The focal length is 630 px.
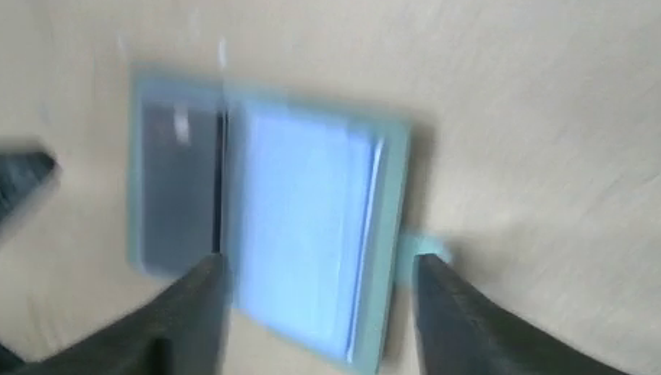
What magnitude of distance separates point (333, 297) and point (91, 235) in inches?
6.93

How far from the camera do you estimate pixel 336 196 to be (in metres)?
0.240

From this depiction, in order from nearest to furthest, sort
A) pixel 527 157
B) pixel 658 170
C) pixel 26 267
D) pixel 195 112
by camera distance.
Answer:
pixel 658 170 → pixel 527 157 → pixel 195 112 → pixel 26 267

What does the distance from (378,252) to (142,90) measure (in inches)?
5.71

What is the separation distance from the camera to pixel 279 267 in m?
0.263

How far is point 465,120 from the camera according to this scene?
218 millimetres

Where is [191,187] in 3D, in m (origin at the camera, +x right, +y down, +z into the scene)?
(-0.063, 0.000, 0.284)

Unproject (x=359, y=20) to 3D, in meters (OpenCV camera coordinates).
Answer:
(0.011, -0.062, 0.235)

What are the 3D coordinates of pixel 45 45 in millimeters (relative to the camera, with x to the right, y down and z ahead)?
(-161, -80, 353)

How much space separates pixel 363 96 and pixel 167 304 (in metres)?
0.147

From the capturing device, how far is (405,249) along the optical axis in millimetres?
233

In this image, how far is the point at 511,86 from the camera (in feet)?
0.679

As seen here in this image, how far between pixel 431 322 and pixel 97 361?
75 mm

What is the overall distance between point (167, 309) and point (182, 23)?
0.684ft

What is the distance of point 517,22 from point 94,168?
24.1cm

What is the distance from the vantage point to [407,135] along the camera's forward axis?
227 millimetres

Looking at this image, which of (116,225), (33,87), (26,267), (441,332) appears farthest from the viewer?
(26,267)

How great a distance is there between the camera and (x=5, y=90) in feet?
1.264

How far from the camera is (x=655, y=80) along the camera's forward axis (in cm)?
18.2

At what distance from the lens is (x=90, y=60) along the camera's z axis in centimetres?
33.2

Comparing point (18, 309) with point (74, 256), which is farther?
point (18, 309)

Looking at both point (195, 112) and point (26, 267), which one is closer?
point (195, 112)

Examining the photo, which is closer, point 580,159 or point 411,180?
point 580,159
